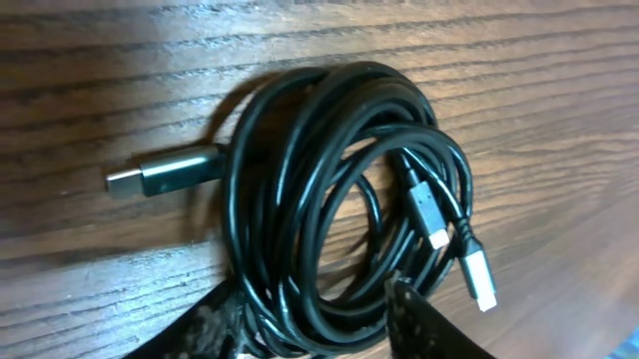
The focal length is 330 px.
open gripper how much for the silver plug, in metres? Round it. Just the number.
0.01

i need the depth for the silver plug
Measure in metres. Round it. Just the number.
0.09

